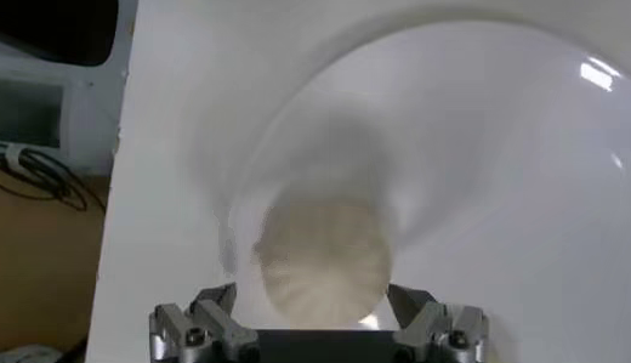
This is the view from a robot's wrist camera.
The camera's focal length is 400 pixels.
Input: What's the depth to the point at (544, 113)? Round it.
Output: 27 cm
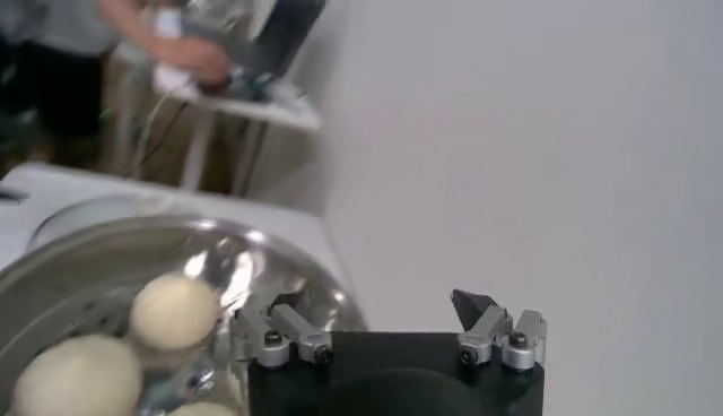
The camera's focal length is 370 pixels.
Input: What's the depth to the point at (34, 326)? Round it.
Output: 31 cm
